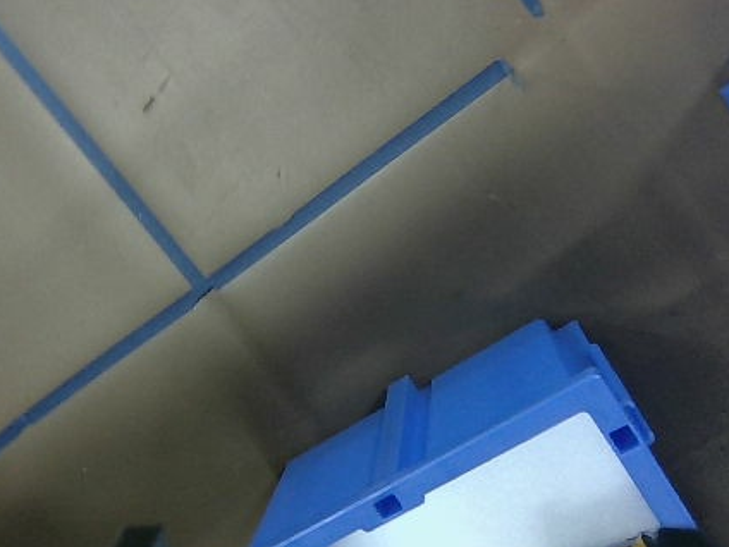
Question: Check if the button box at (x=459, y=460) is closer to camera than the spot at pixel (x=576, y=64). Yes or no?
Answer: Yes

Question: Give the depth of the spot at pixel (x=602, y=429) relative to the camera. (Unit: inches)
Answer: 12.4 inches

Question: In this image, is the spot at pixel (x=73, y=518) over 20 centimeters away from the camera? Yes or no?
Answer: Yes

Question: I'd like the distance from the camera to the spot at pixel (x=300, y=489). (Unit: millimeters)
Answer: 422 millimeters

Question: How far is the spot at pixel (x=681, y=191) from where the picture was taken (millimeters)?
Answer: 424 millimeters

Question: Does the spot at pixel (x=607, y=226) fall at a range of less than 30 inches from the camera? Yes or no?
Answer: Yes

